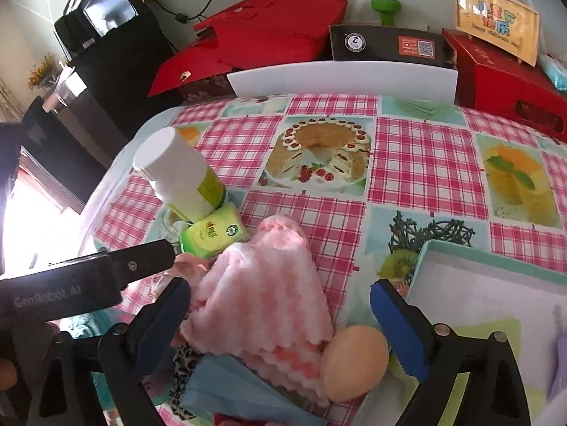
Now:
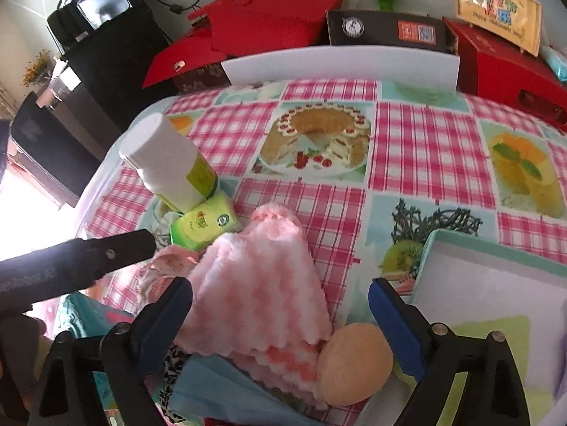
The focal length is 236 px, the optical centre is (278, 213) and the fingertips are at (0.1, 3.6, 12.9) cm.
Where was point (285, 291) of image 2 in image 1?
[290, 296]
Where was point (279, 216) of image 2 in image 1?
[284, 227]
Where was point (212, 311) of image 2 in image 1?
[224, 314]
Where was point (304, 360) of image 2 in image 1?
[307, 359]
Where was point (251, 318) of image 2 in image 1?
[260, 320]
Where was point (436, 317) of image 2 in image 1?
[434, 319]
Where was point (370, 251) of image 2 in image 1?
[368, 260]
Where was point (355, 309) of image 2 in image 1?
[355, 313]
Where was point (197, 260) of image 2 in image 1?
[208, 267]
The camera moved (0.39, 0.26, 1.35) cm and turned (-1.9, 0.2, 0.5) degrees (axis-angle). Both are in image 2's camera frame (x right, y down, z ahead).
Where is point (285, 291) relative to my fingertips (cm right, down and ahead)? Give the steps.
Match in image 1: (290, 296)
Lens distortion: small
With the camera's turn undone = (290, 296) rotated by (1.9, -0.2, -0.5) degrees = (290, 287)
Parallax in x = 290 - 285 = 5 px, too small to triangulate
Depth by eye ~ 13.2 cm
Right of the camera = (x - centre x) * depth / focal length = (285 - 278) * 13.2 / 236 = 0.4 cm
Down from the camera = (y - centre y) * depth / focal length = (291 - 213) * 13.2 / 236 = 4.4 cm
Offset = (right, down, depth) - fingertips = (0.4, 4.4, 13.2) - (0.1, 3.6, 12.9) = (0.3, 0.8, 0.3) cm
Is that point where the fingertips would close? yes
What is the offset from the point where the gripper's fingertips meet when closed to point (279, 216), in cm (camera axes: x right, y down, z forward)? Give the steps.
Match in image 1: (284, 227)
Lens distortion: small
With the camera's turn undone = (284, 227) rotated by (1.9, -0.2, -0.5) degrees = (283, 219)
Parallax in x = 283 - 279 = 4 px, too small to triangulate
Depth by eye ~ 16.9 cm
Right of the camera = (x - centre x) * depth / focal length = (279 - 278) * 16.9 / 236 = 0.1 cm
Down from the camera = (y - centre y) * depth / focal length = (216 - 213) * 16.9 / 236 = 0.2 cm
Offset = (right, down, depth) - fingertips = (0.1, 0.2, 16.9) - (0.1, 3.6, 12.9) = (0.0, -3.4, 4.0) cm
Is that point where the fingertips would close? no
